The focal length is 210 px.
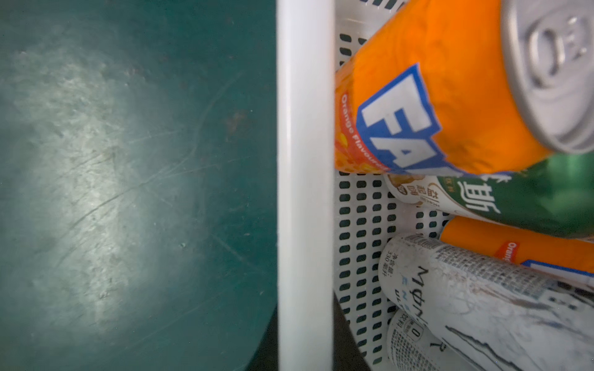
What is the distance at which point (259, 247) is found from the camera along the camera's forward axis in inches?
6.03

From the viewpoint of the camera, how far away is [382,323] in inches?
7.08

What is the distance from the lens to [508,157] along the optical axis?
6.1cm

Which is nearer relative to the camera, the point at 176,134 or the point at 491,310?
the point at 491,310

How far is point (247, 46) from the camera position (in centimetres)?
14.8

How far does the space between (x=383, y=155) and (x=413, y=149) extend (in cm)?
1.6

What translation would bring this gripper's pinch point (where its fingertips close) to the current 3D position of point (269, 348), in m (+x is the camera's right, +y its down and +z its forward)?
(-0.010, -0.007, -0.037)

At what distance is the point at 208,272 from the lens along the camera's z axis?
142 mm

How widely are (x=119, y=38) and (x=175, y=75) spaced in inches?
1.32

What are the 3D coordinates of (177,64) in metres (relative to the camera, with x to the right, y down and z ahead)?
(-0.081, -0.071, 0.134)

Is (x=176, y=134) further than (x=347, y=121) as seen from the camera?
Yes

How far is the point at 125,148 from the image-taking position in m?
0.126

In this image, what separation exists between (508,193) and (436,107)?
6.7 cm

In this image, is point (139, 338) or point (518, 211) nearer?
point (518, 211)

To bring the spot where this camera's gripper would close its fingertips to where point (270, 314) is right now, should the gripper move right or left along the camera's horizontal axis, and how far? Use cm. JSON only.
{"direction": "left", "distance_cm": 2.4}

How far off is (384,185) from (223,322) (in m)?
0.156

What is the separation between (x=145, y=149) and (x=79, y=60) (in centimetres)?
5.5

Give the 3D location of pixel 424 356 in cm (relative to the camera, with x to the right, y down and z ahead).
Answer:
(8.6, 11.6, 14.7)

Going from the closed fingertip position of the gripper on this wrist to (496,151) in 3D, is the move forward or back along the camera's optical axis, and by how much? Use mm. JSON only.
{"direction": "back", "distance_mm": 34}

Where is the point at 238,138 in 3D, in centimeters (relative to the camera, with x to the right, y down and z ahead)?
(-4.5, -2.9, 14.7)

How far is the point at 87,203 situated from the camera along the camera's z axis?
120 mm

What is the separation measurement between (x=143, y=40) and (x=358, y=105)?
13.8 centimetres

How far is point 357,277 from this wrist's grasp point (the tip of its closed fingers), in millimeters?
93

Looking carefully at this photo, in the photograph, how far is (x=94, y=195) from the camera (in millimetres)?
121

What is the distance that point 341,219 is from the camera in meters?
0.166
